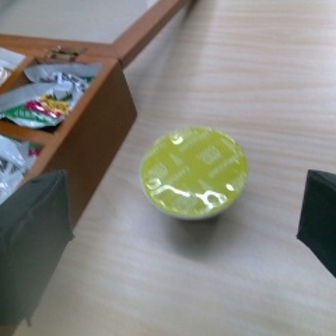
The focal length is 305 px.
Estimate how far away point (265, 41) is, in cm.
24.6
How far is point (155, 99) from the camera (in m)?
0.232
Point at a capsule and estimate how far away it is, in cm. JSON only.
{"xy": [193, 171], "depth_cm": 14.9}
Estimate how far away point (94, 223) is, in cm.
18.6
